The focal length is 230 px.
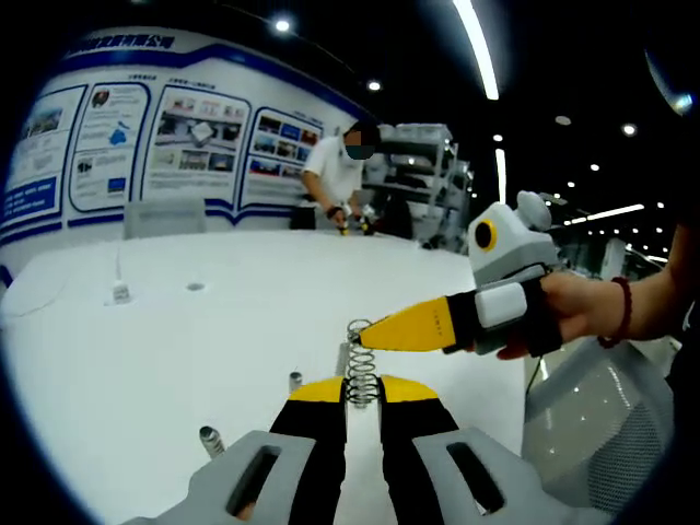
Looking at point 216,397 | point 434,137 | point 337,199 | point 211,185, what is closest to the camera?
point 216,397

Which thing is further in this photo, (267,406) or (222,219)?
(222,219)

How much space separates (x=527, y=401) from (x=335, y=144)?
5.403ft

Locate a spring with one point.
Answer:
[361,359]

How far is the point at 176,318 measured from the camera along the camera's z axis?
28.6cm

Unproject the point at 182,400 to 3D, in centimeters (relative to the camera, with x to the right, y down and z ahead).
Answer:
(-18.1, 13.8, 16.0)

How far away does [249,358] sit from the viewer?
10.32 inches

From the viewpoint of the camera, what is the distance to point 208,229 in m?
1.890

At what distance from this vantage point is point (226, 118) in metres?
1.582

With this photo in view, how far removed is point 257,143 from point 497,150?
4.352m

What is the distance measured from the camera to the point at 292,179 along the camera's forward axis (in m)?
2.492

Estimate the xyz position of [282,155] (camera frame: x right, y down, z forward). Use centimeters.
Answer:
(-80.7, -123.8, 225.6)

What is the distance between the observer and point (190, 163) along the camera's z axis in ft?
4.924

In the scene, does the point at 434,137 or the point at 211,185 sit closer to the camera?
the point at 211,185

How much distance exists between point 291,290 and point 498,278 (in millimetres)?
422

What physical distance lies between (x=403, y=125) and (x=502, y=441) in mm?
2893

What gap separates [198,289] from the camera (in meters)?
0.400

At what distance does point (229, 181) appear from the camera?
1.885 meters
